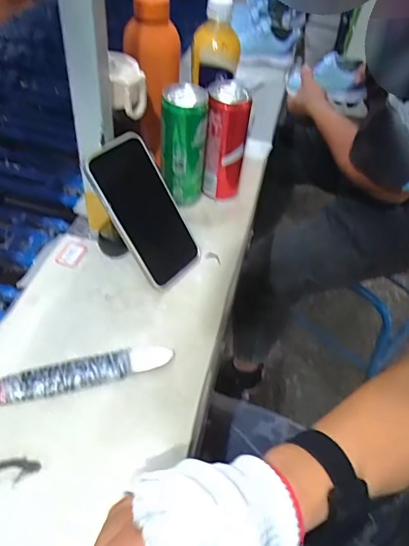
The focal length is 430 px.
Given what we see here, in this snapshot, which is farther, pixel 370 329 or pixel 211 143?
pixel 370 329

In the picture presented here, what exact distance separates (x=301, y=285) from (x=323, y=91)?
1.362ft

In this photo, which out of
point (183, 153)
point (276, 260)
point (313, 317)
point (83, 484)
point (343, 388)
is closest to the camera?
point (83, 484)

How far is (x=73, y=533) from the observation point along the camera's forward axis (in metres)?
0.34

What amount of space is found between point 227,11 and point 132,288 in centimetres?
36.3

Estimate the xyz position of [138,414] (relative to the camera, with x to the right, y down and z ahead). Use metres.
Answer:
(-0.060, 0.129, 0.395)

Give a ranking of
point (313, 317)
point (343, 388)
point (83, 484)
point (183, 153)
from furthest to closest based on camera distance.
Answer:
1. point (313, 317)
2. point (343, 388)
3. point (183, 153)
4. point (83, 484)

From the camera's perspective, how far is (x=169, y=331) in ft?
1.49

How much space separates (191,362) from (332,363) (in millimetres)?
968

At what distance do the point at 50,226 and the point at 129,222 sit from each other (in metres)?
0.24

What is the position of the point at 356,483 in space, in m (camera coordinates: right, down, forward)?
(0.115, 0.158, 0.326)

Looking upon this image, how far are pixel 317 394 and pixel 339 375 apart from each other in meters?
0.09

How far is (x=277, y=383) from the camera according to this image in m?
1.24

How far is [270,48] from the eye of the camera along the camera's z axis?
3.189 ft

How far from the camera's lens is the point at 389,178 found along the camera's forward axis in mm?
682

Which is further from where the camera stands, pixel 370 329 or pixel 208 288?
pixel 370 329

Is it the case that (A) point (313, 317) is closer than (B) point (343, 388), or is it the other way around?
(B) point (343, 388)

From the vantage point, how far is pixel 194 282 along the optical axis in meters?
0.50

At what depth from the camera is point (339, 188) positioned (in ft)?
3.80

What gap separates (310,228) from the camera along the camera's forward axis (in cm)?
78.1

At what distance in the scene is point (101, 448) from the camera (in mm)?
378

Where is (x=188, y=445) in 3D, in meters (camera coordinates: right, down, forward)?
(-0.014, 0.151, 0.381)

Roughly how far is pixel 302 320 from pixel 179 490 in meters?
1.10
